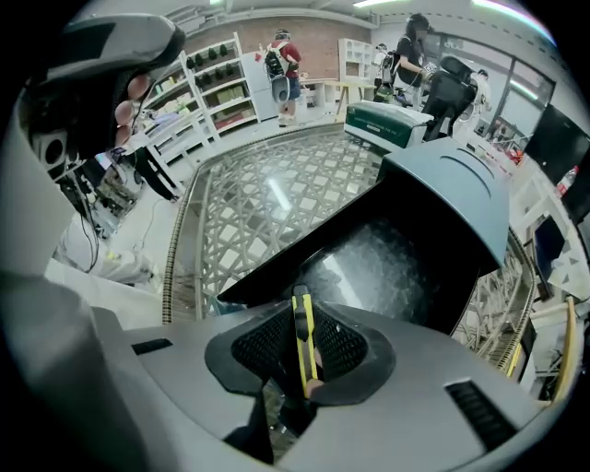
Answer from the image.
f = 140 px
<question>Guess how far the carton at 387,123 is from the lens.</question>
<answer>Approximately 189 millimeters.</answer>
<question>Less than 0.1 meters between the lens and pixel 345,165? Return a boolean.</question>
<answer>False</answer>
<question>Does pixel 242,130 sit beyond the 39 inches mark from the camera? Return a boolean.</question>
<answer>True</answer>
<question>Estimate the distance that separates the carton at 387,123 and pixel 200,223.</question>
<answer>It comes to 384 millimeters.</answer>
